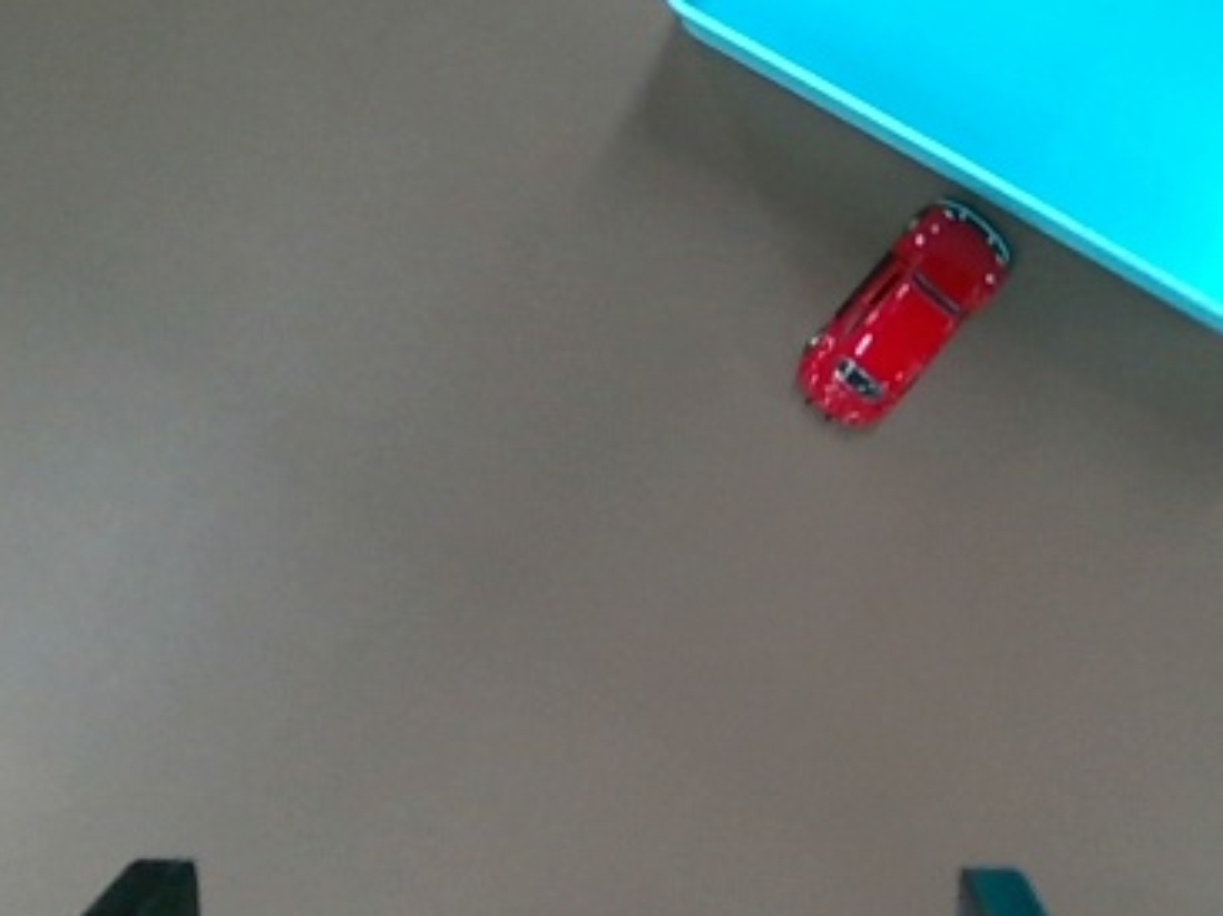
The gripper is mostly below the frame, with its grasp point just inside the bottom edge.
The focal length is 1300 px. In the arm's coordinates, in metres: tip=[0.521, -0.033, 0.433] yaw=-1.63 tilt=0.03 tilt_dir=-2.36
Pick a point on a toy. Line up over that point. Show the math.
Toy: at (900, 319)
Spot straight below the gripper: (620, 439)
Gap right in the image ≈ 0.117 m
Gap up in the image ≈ 0.051 m
Image right, in the arm's axes = (cos(yaw), sin(yaw)) = (cos(-1.63), sin(-1.63)) = (-0.059, -0.998)
Image up, in the arm's axes = (-sin(yaw), cos(yaw)) = (0.998, -0.059)
Move = gap right * image right + gap up * image up = 0.117 * (-0.059, -0.998) + 0.051 * (0.998, -0.059) = (0.044, -0.120) m
New position = tip + move = (0.521, -0.033) + (0.044, -0.120) = (0.565, -0.153) m
Length of the move = sqrt(0.044^2 + (-0.120)^2) = 0.128 m
Lined up already (within 0.02 m)? 0.128 >= 0.02, so no
